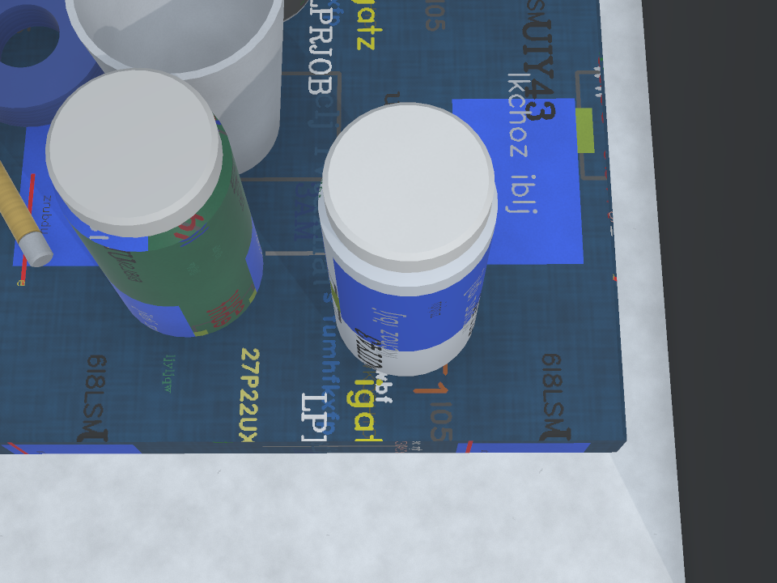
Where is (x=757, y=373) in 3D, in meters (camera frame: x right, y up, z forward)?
(0.329, -0.073, 1.104)

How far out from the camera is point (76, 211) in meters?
0.41

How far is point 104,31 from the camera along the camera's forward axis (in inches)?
19.11

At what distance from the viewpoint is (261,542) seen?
139.8 cm

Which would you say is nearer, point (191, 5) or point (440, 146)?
point (440, 146)

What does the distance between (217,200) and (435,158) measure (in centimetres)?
8.1

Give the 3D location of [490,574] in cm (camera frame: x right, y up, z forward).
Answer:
(11.5, -31.7, 138.6)

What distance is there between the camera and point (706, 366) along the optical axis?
4.206 ft

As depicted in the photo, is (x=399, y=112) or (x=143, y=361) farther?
(x=143, y=361)

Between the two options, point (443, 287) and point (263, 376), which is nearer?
point (443, 287)

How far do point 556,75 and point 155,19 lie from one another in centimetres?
18.2

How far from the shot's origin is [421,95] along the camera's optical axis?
56.4cm

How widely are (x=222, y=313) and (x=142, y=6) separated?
0.13 meters

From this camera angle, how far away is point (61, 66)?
54.9cm

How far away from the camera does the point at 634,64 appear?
5.200ft

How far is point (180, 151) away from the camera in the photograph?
41.3cm

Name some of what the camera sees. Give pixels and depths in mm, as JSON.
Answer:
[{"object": "jar", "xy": [156, 199], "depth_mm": 408}]

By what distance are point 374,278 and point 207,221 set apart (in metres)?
0.07
